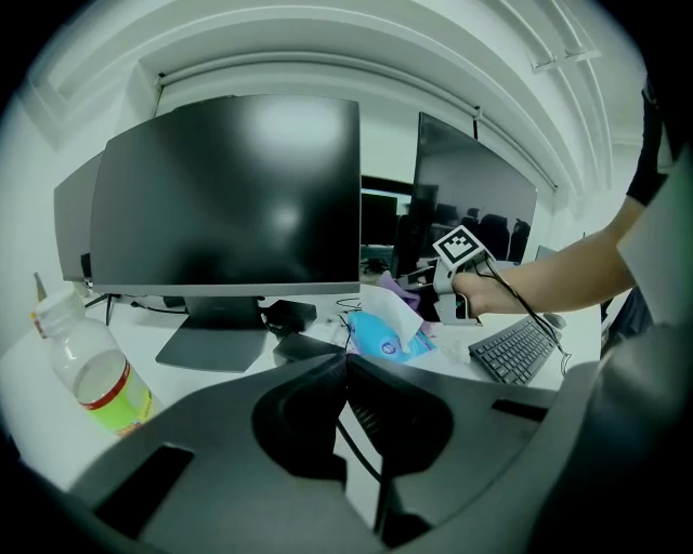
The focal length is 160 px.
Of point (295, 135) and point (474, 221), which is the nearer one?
point (295, 135)

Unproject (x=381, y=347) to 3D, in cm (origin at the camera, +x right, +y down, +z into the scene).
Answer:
(5.3, 11.2, 23.1)

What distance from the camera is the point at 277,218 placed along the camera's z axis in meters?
0.206

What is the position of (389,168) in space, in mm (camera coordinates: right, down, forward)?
(192, -474, 648)

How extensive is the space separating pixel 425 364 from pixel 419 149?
42.9cm

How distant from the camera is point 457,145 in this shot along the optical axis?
10.45 inches

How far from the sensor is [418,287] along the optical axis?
0.304 m

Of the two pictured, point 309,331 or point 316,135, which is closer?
point 316,135

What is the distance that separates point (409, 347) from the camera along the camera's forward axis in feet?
0.743

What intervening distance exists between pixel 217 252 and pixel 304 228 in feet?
0.420

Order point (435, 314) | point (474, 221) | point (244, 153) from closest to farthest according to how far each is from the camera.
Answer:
point (244, 153), point (435, 314), point (474, 221)

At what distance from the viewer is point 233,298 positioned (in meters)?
0.303

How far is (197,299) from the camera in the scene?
11.02 inches

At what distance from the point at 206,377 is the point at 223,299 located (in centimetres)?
15.8

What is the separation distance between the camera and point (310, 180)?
20.9 cm

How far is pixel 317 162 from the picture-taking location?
0.206 metres

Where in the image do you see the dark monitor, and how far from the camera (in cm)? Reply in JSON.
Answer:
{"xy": [229, 196], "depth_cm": 18.2}

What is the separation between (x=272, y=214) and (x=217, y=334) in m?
0.294
